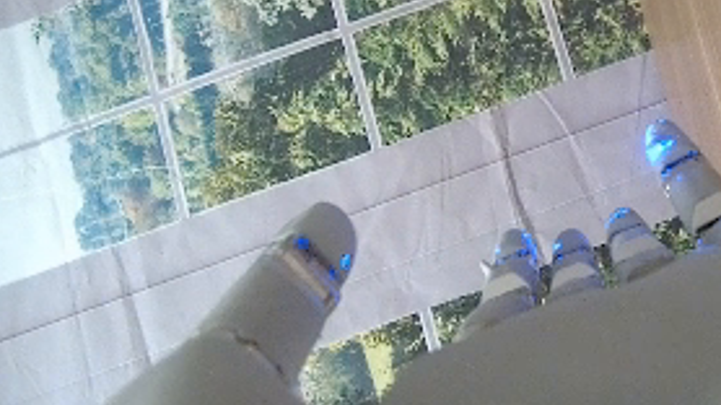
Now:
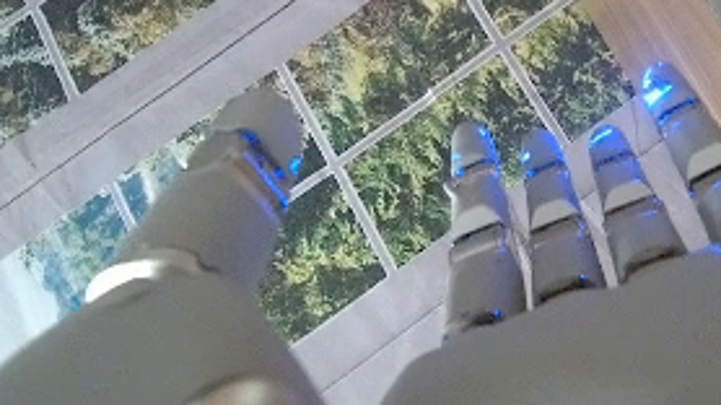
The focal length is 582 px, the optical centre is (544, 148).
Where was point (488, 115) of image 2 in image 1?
[503, 27]
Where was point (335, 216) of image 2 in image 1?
[335, 80]
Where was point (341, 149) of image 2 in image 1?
[354, 16]
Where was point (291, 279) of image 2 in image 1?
[281, 126]
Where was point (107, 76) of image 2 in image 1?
out of view
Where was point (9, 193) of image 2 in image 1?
out of view
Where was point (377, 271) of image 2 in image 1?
[363, 142]
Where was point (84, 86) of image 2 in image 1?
out of view
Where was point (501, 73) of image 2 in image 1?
out of view
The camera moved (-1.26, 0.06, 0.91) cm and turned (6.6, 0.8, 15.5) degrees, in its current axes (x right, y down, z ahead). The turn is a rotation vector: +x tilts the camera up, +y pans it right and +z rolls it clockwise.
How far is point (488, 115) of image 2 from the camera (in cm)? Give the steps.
In image 1: (503, 27)
Lens distortion: small, but non-square pixels can throw off triangulation
Depth ≈ 56.3 cm
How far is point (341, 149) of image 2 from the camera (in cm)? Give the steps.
In image 1: (354, 16)
Lens distortion: small, but non-square pixels can throw off triangulation
Depth ≈ 56.6 cm
